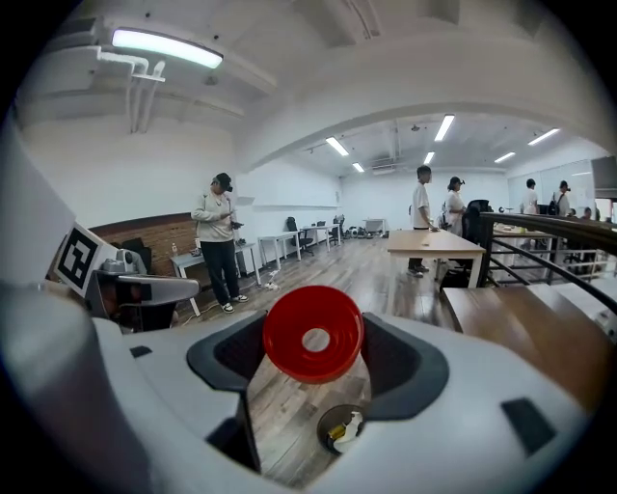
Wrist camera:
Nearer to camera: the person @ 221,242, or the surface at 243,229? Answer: That would be the person @ 221,242.
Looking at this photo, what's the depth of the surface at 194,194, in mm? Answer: That's 1938 millimeters.
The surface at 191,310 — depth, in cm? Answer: Around 157.1 centimeters.
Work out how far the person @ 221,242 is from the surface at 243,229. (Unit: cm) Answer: Best guess: 118.4 centimeters.
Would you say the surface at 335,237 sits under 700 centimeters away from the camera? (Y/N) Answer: Y
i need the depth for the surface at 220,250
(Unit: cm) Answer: It's roughly 162.7 centimeters from the lens.
